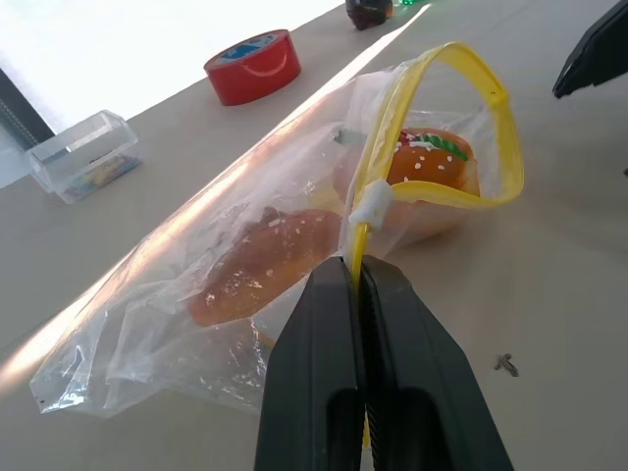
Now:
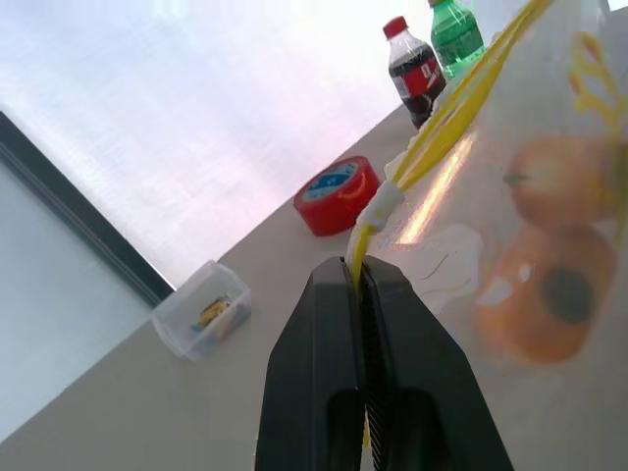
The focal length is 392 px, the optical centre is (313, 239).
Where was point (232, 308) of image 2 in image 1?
[115, 156]
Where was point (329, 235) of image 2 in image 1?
[237, 104]
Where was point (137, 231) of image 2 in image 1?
[32, 83]
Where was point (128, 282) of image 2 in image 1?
[17, 139]
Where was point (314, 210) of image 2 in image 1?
[223, 74]
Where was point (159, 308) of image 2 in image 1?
[35, 150]
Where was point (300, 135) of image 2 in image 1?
[237, 17]
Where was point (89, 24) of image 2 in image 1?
out of view
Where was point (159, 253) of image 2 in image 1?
[58, 115]
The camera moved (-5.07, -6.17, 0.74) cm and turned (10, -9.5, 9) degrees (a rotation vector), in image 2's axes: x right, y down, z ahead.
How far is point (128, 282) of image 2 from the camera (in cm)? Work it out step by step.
Same point in image 1: (17, 139)
Lens distortion: small
With the camera's turn undone = (17, 139) rotated by (-10, 9.5, -9) degrees = (107, 252)
Parallax in y = 252 - 282 = -30 px
Pixels from centre = 252 - 239 = 13 px
Depth = (focal length * move down - pixels from centre * move ahead) / parallax = (392 * (-6.17) - 13 * 0.74) / (-30) = (-2418.64 - 9.62) / (-30) = -2428.26 / (-30) = 80.9 cm
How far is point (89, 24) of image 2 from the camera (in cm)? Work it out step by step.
Same point in image 1: out of view, so can't triangulate
Depth ~ 69.3 cm
